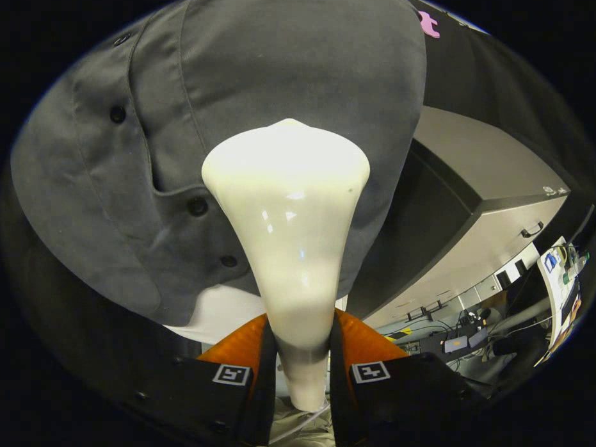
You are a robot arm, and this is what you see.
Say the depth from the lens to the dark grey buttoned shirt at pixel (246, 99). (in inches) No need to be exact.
4
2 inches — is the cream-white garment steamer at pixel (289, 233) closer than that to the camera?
no
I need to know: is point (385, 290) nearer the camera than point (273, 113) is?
no
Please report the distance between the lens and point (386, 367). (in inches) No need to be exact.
2
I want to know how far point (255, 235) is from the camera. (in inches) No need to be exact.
4
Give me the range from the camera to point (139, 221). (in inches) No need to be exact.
6
